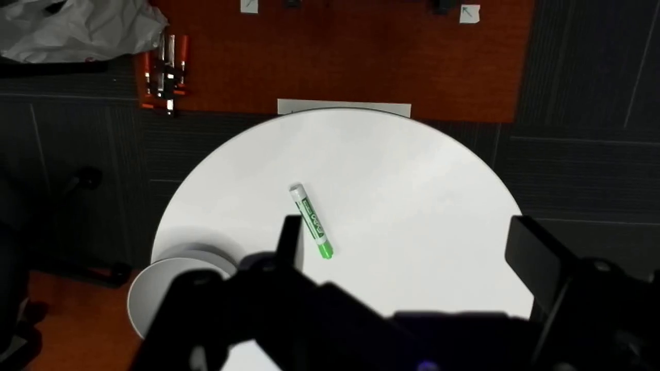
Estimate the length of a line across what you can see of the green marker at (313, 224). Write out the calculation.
Real size ≈ 12.6 cm
Edges: (293, 184), (330, 257)
Apparent size = √((330 − 293)² + (257 − 184)²) = 82 px
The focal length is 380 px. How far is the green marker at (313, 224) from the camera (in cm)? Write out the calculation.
Distance = focal length × real size / apparent size = 380 × 12.6 / 82 = 58.4 cm
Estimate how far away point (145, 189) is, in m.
1.342
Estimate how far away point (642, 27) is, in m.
1.158
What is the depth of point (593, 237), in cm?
138.4
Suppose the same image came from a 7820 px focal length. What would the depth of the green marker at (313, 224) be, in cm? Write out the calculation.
Distance = focal length × real size / apparent size = 7820 × 12.6 / 82 = 1201.6 cm
